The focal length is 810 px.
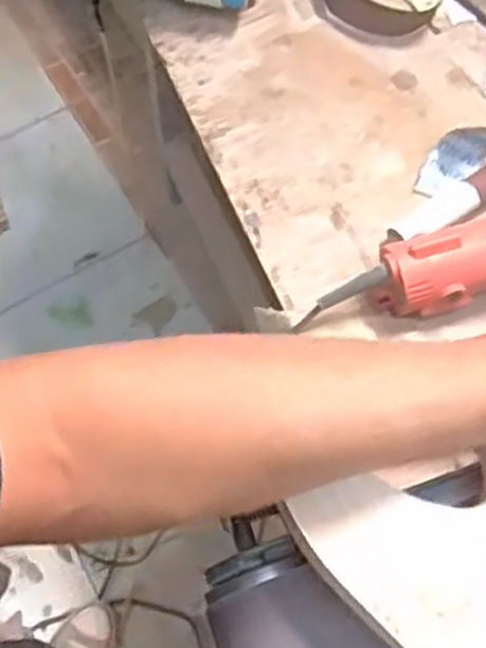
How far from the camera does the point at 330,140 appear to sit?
859mm

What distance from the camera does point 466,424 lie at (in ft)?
1.190

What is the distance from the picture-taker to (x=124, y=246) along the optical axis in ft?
5.358

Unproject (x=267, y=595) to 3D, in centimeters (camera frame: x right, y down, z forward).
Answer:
(1.1, 13.2, 41.5)

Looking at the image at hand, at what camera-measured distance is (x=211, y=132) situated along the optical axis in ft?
2.821

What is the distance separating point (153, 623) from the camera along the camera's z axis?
4.287 ft

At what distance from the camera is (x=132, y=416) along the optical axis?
0.333m

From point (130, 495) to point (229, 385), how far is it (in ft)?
0.198

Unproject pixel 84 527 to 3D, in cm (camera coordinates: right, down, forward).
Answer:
(-6.6, 8.3, 34.2)

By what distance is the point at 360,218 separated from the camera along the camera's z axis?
0.820m

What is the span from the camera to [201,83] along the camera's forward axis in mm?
887

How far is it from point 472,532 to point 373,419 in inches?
3.20

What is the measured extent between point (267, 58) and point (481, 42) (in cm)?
24.3

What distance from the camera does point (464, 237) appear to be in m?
0.720

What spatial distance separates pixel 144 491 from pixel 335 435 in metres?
0.085

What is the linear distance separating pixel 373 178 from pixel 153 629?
824mm

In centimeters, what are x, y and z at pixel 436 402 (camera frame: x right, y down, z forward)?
(8.4, 3.3, 36.0)
